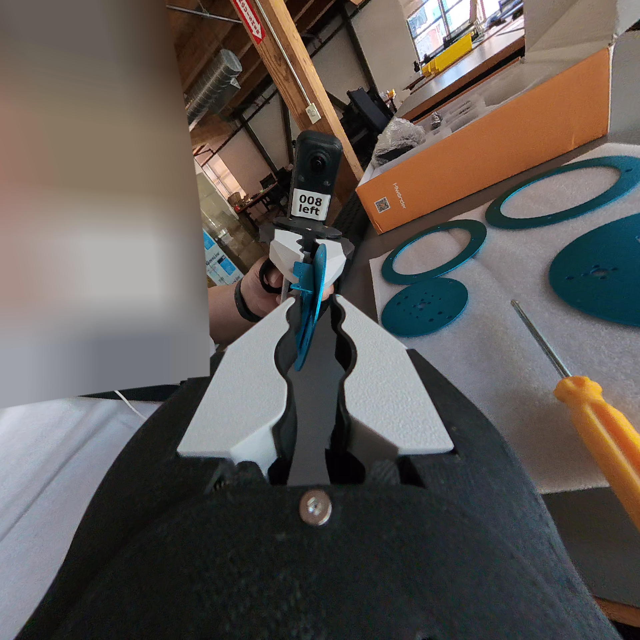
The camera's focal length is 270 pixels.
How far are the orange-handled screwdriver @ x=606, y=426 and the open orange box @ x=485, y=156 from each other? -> About 358 mm.
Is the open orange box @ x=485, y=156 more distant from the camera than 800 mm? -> No
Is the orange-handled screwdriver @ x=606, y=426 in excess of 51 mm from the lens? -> Yes
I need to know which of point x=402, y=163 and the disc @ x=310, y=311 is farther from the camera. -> Farther: point x=402, y=163
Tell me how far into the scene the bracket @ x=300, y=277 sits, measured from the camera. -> I'd say 164 mm.
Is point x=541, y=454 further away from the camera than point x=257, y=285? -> No
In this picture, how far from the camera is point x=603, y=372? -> Point x=603, y=372 sits about 139 mm away.
